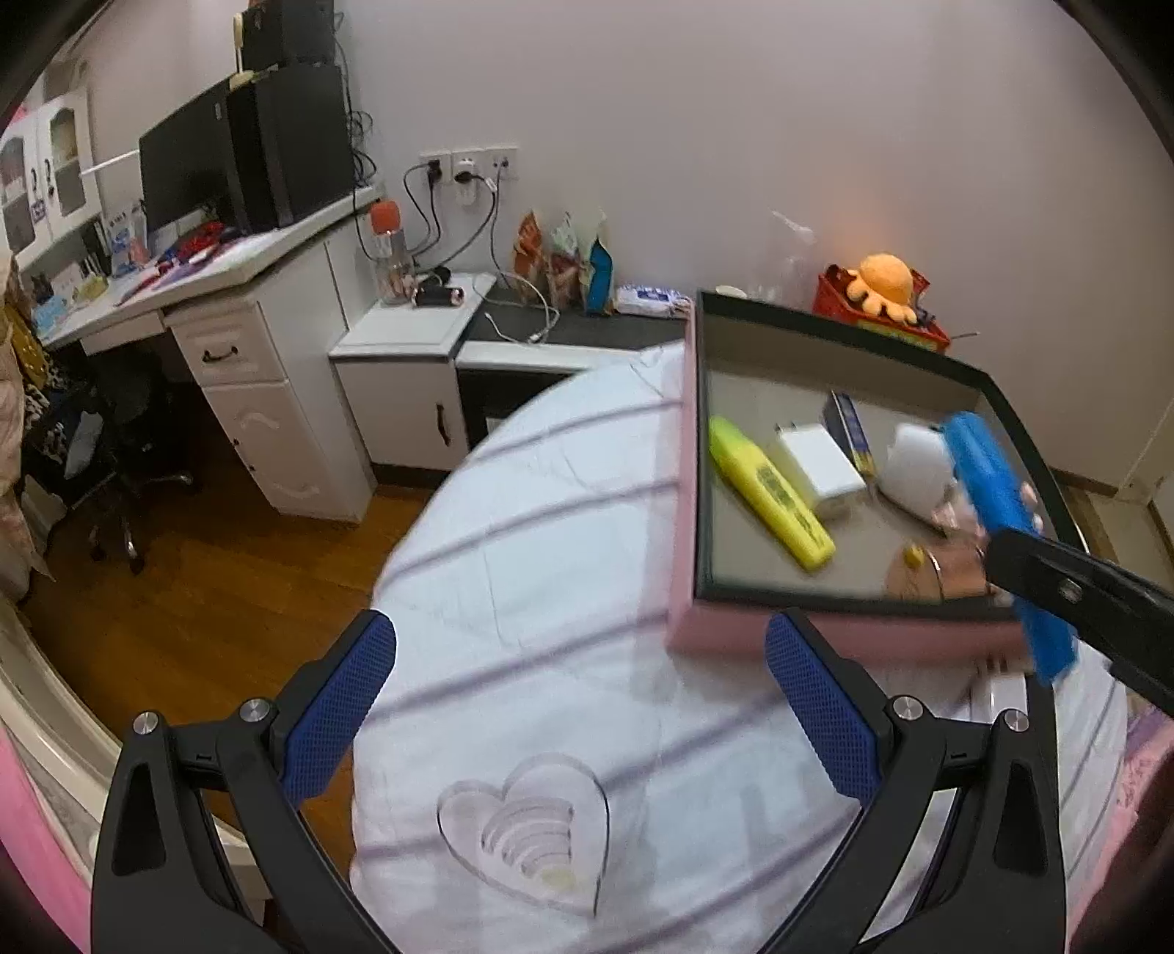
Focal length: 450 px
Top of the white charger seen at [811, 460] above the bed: 2.6cm
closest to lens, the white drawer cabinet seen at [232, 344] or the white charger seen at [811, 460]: the white charger
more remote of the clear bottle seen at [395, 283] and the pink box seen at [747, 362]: the clear bottle
